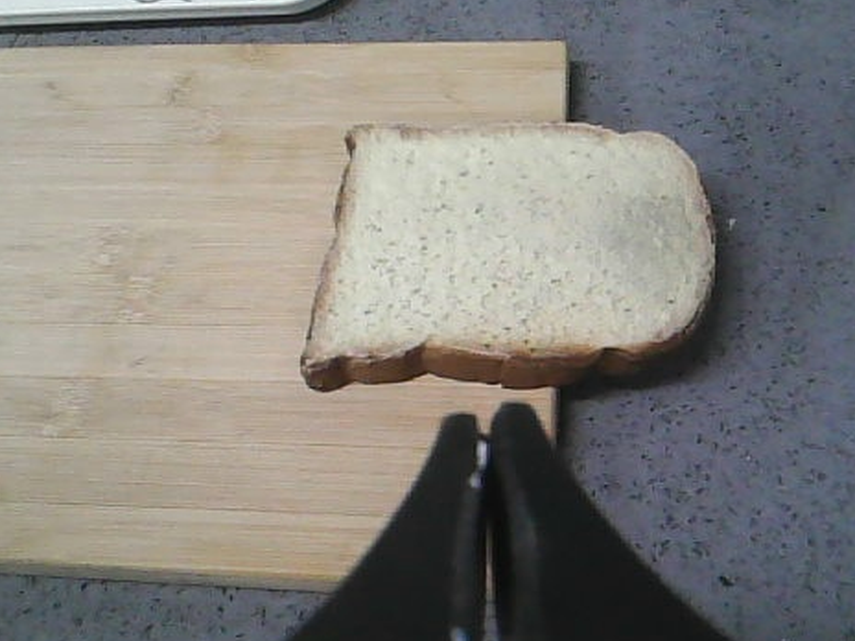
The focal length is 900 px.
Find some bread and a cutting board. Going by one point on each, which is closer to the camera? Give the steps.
Bread: at (505, 253), depth ≈ 32.0 cm
Cutting board: at (115, 233), depth ≈ 36.2 cm
Compare the depths: 32.0 < 36.2
Closer: bread
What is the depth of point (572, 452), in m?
0.307
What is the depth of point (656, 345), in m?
0.292
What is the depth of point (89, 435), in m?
0.309
